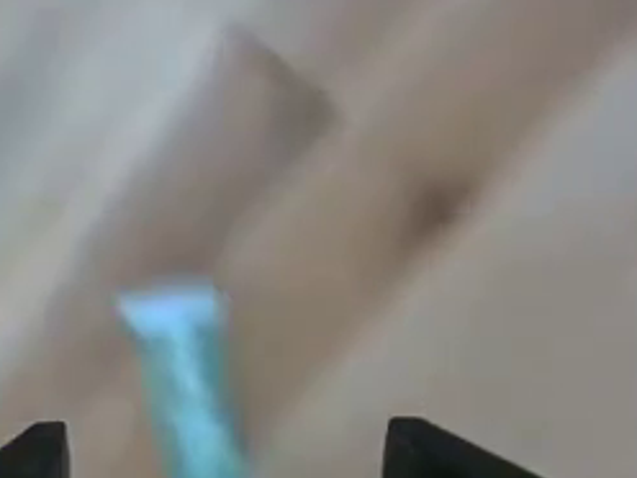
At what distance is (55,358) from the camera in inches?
9.67

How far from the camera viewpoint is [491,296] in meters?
0.246

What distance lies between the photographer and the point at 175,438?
0.770ft

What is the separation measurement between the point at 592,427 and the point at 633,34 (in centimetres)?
10.6

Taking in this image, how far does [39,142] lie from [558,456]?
0.575 ft

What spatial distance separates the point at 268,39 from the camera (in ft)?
0.788

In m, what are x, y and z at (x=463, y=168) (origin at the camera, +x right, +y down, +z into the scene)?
(0.038, -0.019, 0.243)

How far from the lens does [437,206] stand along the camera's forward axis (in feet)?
0.800

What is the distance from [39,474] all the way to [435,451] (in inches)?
1.75

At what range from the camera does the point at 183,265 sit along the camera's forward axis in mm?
244

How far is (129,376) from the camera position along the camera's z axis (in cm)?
24.6

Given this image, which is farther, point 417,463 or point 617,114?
point 617,114

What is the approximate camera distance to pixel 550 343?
0.809 feet

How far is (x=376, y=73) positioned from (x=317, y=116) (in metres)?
0.019

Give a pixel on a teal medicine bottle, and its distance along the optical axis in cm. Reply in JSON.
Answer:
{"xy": [183, 394], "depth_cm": 23.2}

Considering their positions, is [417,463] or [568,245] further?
[568,245]

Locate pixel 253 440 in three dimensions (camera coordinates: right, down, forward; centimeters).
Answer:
(-2.0, 6.1, 24.8)
